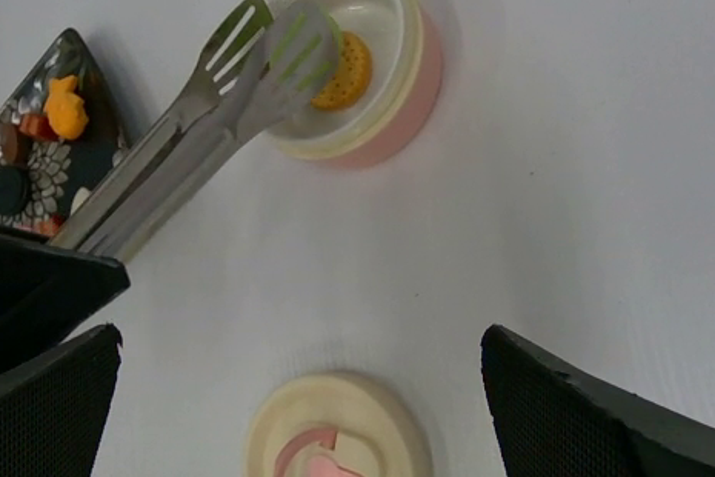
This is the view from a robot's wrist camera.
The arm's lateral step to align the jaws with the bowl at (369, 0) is 3.9cm right.
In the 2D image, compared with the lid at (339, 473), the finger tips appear higher.
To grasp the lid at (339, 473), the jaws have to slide right.
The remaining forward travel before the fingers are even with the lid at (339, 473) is 4.1cm.
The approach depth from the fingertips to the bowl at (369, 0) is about 26.0cm.
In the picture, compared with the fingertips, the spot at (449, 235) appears higher.
